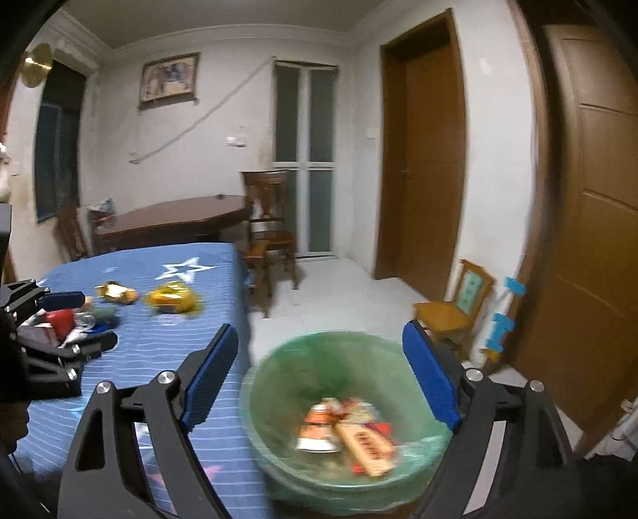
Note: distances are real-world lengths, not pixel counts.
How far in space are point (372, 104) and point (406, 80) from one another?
38.7 centimetres

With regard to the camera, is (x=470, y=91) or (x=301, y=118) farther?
(x=301, y=118)

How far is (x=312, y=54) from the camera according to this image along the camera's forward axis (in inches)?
70.49

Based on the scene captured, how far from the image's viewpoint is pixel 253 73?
1712 mm

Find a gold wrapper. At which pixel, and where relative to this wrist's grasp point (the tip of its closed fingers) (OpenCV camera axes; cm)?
(115, 294), offset (-40.9, 2.4, 22.7)

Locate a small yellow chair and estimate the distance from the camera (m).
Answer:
(455, 308), 1.168 m

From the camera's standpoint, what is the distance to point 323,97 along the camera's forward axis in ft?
6.689

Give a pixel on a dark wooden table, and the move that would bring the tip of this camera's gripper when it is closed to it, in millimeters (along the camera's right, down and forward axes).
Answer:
(175,220), offset (-729, -253, 928)

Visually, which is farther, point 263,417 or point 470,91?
point 470,91

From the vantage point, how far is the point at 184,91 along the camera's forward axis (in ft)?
5.080

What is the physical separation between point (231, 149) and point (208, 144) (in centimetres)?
22.4

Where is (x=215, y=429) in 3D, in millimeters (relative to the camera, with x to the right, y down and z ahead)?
(-104, 163, 184)

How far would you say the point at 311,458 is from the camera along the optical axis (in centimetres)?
24.4

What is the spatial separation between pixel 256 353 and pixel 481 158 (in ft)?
5.071

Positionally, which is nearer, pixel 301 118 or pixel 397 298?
pixel 397 298

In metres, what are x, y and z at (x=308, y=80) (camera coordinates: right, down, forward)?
(-0.125, -1.805, 1.933)

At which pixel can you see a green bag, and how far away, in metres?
(286, 367), 0.315 metres

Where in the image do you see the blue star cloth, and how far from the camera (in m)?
[167, 339], 0.296 m

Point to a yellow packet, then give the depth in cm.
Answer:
(172, 298), 35.8 cm

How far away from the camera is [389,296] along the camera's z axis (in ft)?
6.040

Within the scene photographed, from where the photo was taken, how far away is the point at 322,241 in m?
2.586

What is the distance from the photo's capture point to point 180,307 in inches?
14.24

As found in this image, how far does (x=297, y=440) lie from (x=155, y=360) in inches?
8.68
